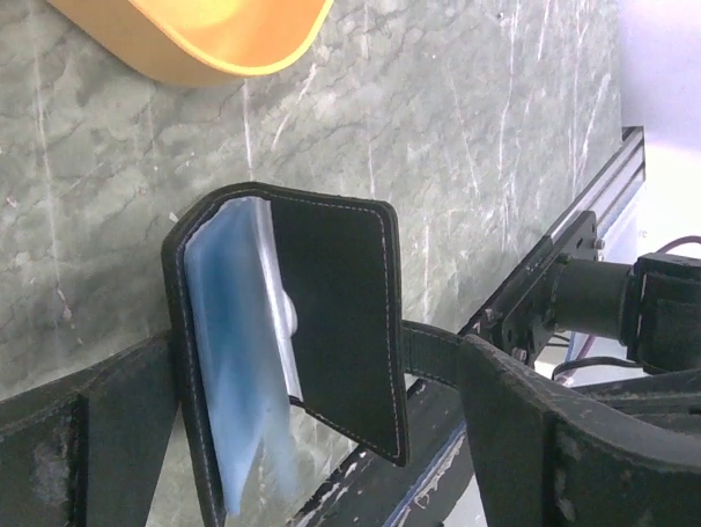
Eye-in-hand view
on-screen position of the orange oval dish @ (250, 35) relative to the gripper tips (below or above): above
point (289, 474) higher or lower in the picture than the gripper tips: lower
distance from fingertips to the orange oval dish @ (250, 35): 0.12 metres
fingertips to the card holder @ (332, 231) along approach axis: 0.03 metres
